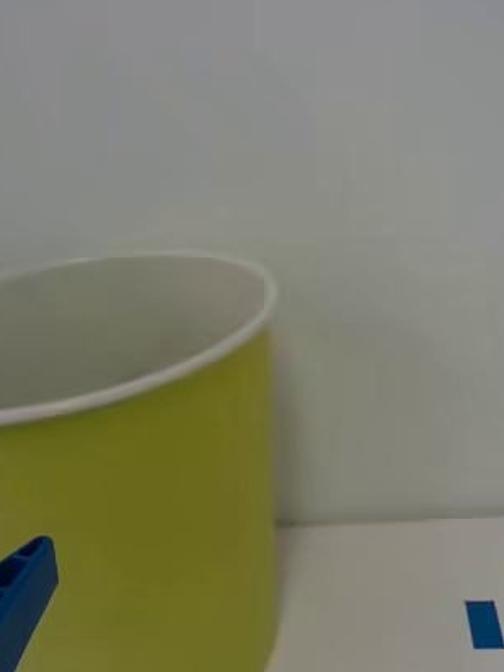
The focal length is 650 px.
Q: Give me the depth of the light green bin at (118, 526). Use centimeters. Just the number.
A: 26.8
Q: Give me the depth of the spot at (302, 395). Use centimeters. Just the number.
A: 44.8
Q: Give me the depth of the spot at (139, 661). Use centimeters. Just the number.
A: 30.8
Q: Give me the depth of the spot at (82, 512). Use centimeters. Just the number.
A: 25.9
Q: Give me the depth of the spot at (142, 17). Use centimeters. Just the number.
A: 36.4
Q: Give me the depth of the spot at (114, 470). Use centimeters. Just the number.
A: 25.3
